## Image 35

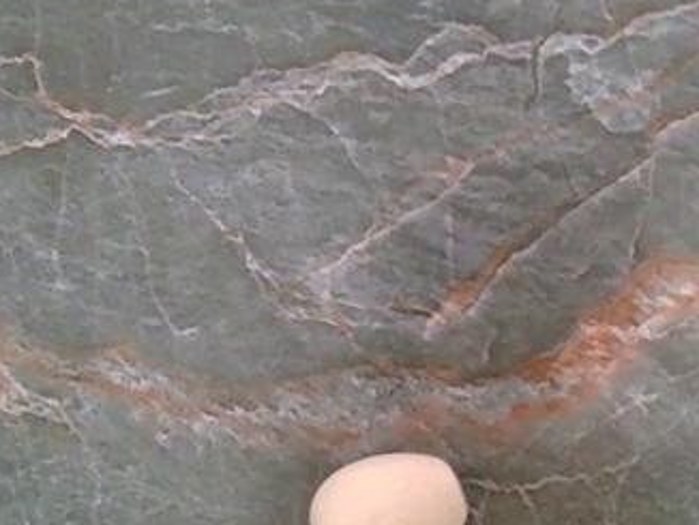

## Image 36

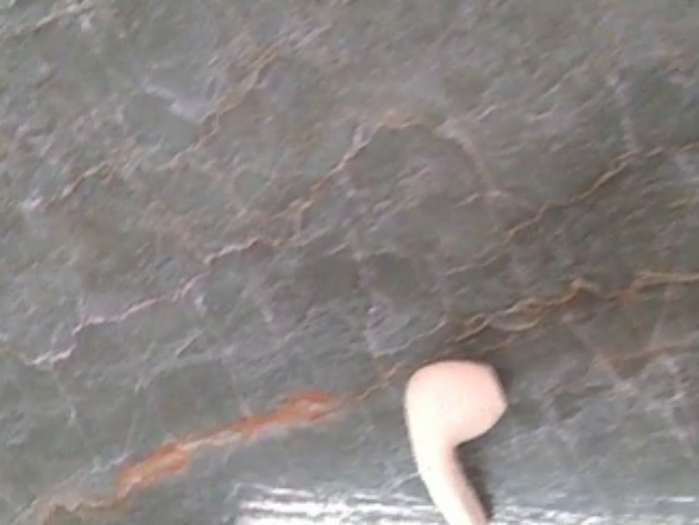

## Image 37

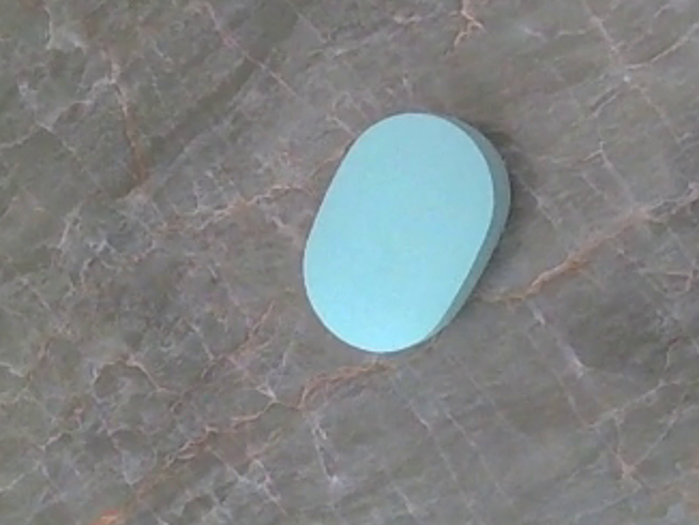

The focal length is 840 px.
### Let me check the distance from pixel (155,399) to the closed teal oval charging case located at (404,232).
11.1 centimeters

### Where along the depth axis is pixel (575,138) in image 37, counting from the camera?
20.3 centimeters

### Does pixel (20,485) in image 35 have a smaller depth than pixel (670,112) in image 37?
Yes

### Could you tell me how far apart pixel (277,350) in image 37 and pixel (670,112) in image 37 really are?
12.4 centimeters

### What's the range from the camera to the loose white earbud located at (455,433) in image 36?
14.1 centimeters

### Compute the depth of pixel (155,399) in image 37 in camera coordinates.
26.4 centimeters

